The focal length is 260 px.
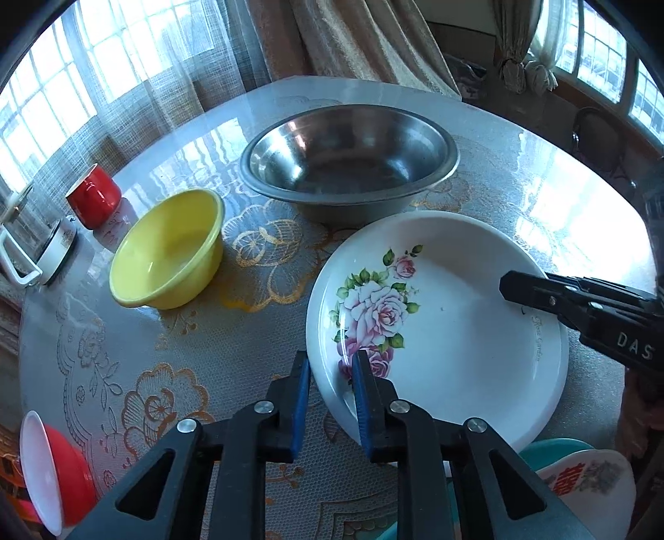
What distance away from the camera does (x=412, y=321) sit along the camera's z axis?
137mm

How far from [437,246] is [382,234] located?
3.7cm

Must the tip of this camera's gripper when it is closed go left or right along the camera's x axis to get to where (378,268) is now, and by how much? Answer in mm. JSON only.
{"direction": "right", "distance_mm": 28}

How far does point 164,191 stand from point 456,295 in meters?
0.360

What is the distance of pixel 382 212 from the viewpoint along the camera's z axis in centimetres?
16.1

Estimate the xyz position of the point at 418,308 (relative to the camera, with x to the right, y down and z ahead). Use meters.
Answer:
(0.051, 0.012, 0.139)

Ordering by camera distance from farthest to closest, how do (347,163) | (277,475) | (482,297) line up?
(347,163) > (482,297) > (277,475)

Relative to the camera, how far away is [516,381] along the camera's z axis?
0.350 feet

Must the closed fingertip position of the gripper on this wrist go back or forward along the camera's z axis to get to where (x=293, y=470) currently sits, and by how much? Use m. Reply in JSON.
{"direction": "back", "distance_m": 0.022}

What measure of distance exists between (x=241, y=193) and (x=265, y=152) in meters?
0.062

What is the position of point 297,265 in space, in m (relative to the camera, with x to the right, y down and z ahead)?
(-0.023, -0.016, 0.177)

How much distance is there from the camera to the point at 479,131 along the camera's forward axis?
26.7 cm

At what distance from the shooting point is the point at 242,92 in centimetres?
66.9

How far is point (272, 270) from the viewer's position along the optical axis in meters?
0.178

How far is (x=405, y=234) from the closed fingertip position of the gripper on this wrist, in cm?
8.4

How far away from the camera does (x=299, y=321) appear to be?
15.5 cm

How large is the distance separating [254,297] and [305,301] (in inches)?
1.43

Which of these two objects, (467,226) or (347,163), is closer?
(467,226)

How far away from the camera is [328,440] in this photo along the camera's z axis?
0.116 m

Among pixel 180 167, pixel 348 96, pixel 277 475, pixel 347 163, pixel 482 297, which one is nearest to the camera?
pixel 277 475

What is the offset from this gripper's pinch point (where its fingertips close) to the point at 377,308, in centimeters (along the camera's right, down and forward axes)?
(2.7, -2.3, 0.8)

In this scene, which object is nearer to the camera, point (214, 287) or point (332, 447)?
point (332, 447)

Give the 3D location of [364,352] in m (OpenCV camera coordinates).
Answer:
(0.015, 0.029, 0.111)

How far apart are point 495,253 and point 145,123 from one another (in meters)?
0.928

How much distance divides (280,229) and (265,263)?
0.035 m

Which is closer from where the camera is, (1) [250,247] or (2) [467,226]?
(2) [467,226]

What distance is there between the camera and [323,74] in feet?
2.153
